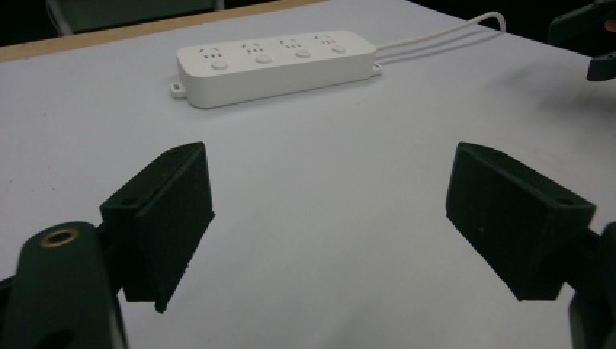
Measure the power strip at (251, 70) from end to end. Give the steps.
Real size ~ 20.0 cm
Opposite edges: (180, 79), (375, 56)
Size in the image = sqrt((375 - 180)**2 + (79 - 56)**2) = 196 px
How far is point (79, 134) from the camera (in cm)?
24.9
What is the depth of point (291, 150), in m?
0.26
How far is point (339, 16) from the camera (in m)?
0.52
